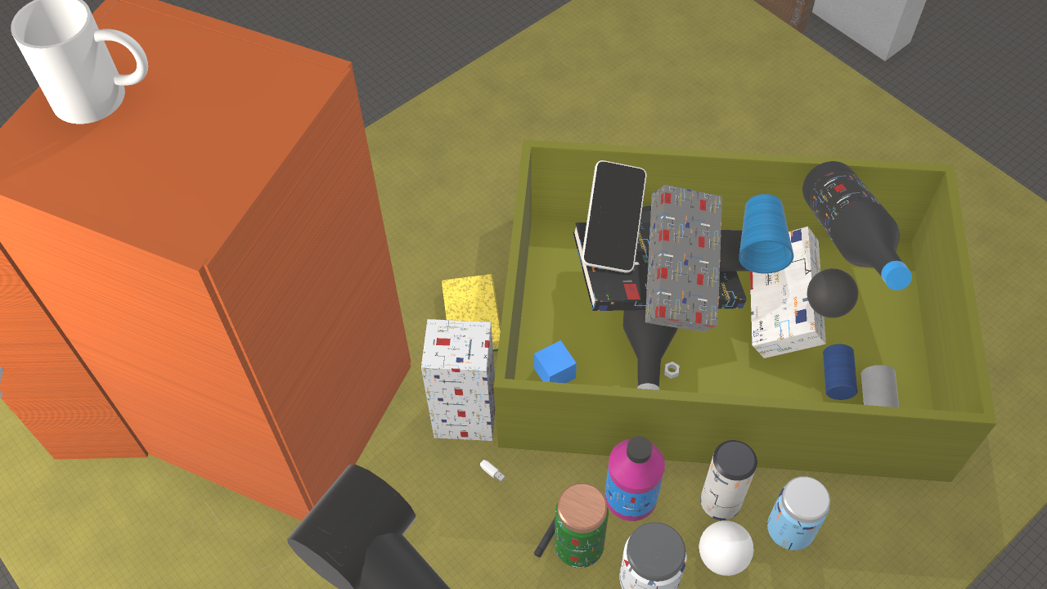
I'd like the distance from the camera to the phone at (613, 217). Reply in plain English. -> It's roughly 4.9 ft from the lens.
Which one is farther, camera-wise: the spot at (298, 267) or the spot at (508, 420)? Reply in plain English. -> That's the spot at (508, 420).
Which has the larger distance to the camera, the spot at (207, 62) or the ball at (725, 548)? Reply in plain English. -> My answer is the ball at (725, 548).
